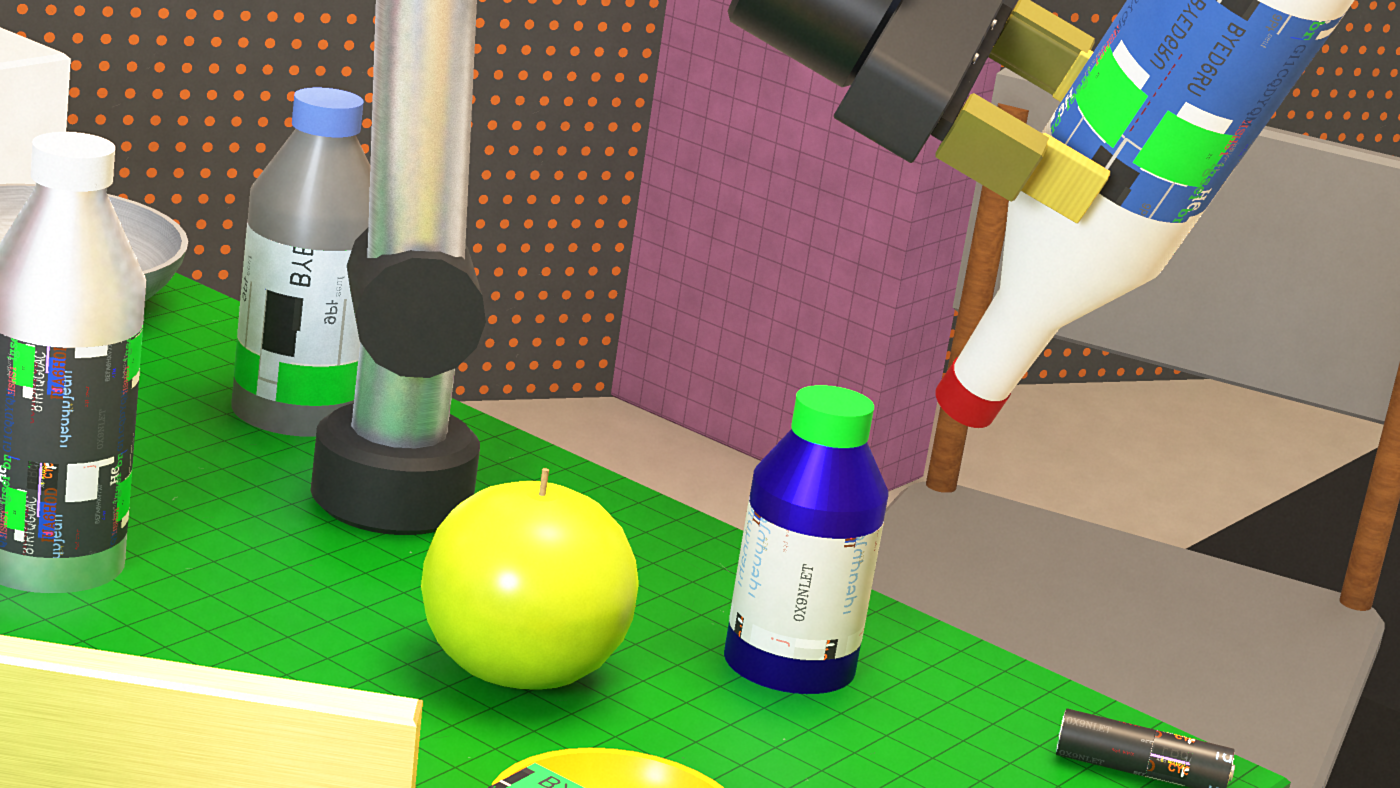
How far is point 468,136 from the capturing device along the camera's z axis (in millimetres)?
1129

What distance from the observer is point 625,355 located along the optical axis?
12.579ft

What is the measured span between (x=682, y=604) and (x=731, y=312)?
2567 millimetres

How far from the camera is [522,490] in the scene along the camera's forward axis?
3.429ft

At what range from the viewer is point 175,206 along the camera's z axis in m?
3.50

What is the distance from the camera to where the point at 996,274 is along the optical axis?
2.46 metres

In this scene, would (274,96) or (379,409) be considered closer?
(379,409)

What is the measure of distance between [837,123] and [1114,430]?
75.6 centimetres

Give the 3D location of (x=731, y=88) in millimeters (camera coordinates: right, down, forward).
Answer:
(41, -395, 3626)

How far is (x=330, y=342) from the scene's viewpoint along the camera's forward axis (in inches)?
48.59

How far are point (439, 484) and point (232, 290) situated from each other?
97.21 inches

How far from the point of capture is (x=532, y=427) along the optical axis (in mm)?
3727

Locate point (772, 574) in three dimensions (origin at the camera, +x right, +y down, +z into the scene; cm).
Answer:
(2.8, 6.9, 107.3)

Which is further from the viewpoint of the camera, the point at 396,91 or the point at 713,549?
the point at 713,549

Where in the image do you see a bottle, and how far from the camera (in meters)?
(67,373), 1.042 meters

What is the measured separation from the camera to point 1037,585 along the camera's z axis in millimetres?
2375

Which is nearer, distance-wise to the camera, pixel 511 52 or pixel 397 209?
pixel 397 209

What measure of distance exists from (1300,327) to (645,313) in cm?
153.4
